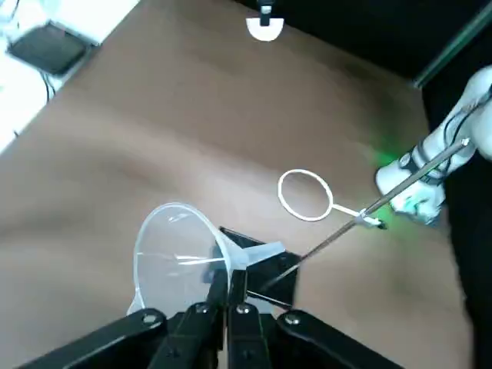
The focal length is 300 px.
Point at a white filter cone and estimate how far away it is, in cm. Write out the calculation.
Location: (269, 32)
Endpoints: (248, 29), (281, 30)
Size in pixels = √((281 - 248)² + (30 - 29)²) = 33 px
True size ≈ 6.9 cm
Distance = focal length × true size / size in pixels = 300 × 6.9 / 33 = 62.7 cm
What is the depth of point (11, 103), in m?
0.726
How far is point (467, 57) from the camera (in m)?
1.102
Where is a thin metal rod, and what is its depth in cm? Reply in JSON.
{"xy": [457, 146], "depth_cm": 29.0}
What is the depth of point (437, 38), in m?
1.168
